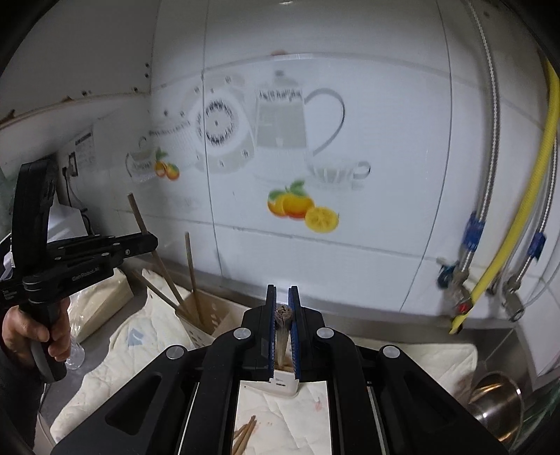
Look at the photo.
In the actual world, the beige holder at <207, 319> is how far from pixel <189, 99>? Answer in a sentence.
From the beige holder at <207, 319> to pixel <189, 99> it is 13.9 in.
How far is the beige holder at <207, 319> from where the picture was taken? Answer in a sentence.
The estimated depth of the beige holder at <207, 319> from the camera is 13.1 in.
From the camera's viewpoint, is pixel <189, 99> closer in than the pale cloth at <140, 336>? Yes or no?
yes
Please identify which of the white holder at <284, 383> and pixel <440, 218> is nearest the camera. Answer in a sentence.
Between the white holder at <284, 383> and pixel <440, 218>, the one that comes first in depth is pixel <440, 218>.
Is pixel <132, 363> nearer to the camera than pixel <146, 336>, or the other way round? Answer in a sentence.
Checking pixel <146, 336> against pixel <132, 363>, the one with less depth is pixel <132, 363>.
